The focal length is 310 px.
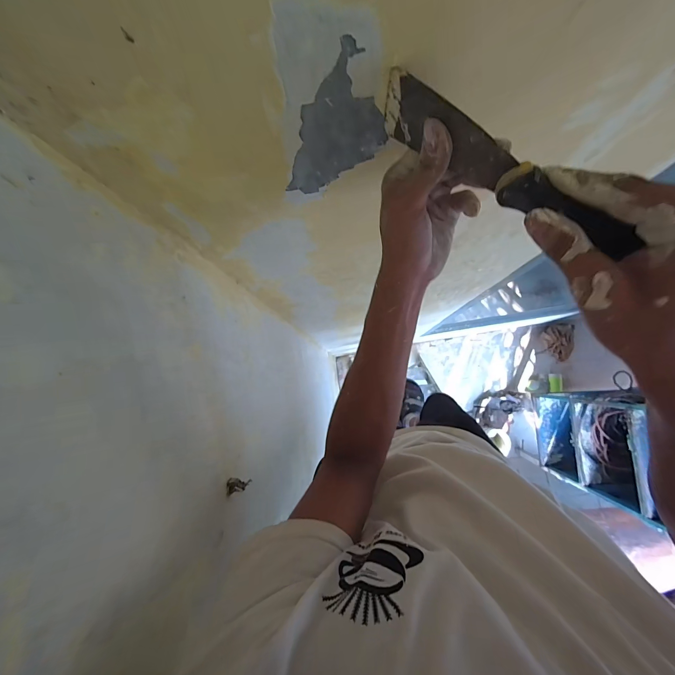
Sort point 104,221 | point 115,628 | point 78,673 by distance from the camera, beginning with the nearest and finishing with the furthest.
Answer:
point 78,673
point 115,628
point 104,221

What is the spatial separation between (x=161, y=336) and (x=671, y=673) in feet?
1.29

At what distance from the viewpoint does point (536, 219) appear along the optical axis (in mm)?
182

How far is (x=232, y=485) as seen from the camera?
34.9cm

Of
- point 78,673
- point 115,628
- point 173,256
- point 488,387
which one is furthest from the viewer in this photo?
point 488,387

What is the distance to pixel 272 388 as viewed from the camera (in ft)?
1.90

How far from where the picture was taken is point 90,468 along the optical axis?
0.606 ft

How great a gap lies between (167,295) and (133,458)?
0.469ft

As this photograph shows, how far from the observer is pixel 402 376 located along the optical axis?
321 millimetres

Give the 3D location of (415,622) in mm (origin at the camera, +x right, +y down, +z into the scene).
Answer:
(45, 165, 182)

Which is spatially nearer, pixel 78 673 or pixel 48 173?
pixel 78 673

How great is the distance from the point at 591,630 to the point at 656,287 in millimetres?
205

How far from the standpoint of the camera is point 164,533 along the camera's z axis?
0.24 metres

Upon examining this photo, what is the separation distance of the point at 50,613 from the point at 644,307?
0.32 metres

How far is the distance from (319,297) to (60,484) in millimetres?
507

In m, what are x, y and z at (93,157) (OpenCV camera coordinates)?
(-0.160, -0.118, 0.206)

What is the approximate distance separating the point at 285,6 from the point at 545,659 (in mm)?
360

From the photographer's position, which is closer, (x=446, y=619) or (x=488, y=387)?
(x=446, y=619)

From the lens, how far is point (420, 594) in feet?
0.65

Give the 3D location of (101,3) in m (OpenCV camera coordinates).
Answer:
(-0.102, -0.144, 0.135)

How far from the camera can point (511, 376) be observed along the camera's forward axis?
205.2cm

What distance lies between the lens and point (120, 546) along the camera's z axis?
0.646ft

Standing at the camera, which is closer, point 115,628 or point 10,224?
point 10,224
